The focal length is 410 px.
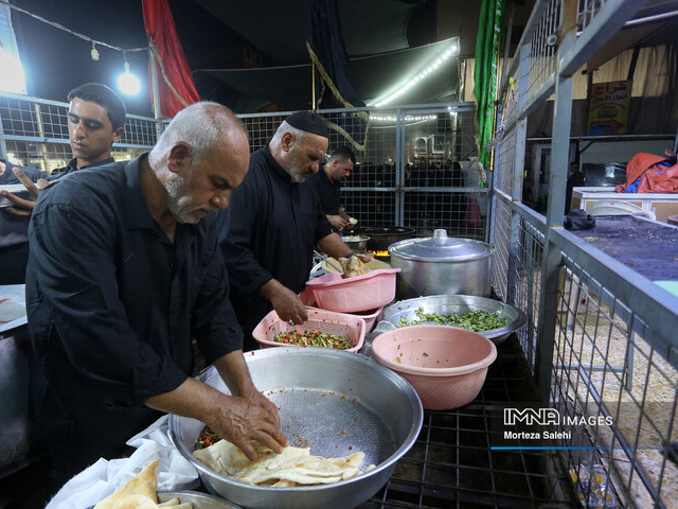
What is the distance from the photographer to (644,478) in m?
0.91

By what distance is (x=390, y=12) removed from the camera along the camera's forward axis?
7410mm

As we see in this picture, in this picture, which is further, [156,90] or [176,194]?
[156,90]

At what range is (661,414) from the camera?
2.39m

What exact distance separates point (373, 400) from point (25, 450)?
80.1 inches

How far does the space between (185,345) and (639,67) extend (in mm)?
11938

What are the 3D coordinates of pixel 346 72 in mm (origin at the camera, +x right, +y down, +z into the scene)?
(113, -2609, 5830)

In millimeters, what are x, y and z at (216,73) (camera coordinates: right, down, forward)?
(-2449, -3612, 8092)

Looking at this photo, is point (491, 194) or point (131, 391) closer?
point (131, 391)

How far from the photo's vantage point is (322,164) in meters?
5.10

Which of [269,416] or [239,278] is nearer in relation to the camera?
[269,416]

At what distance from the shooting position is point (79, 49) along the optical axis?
7520 millimetres

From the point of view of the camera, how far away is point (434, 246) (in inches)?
108

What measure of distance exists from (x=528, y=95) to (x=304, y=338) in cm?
190

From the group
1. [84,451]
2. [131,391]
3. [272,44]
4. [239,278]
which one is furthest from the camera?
[272,44]

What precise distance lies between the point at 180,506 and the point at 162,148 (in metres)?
1.01

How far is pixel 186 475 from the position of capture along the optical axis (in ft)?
3.72

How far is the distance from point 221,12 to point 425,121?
405cm

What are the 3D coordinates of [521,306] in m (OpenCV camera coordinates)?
(1.13, 0.33, 2.53)

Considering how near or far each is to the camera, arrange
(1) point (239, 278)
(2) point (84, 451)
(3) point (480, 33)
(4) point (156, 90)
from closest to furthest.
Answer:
(2) point (84, 451)
(1) point (239, 278)
(3) point (480, 33)
(4) point (156, 90)

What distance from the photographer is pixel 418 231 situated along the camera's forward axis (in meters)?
6.26

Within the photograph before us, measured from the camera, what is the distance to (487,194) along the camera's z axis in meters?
5.04

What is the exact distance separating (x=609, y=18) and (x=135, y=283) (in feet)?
5.04
